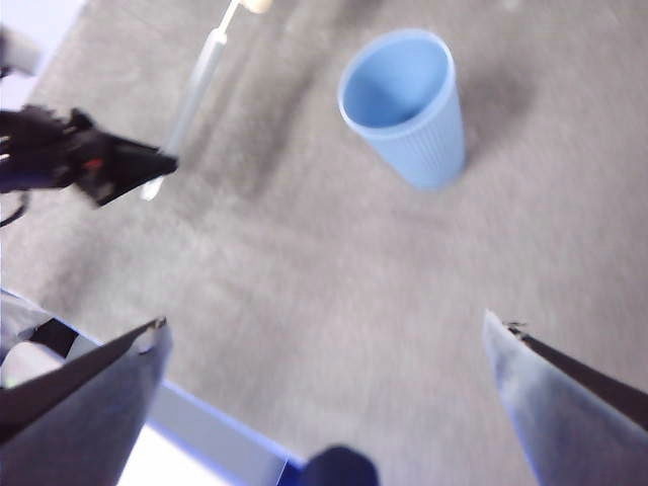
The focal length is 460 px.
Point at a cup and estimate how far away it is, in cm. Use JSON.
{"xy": [405, 106], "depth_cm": 38.4}
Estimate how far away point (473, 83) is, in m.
0.418
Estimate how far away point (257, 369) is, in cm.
40.9
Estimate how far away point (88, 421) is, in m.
0.090
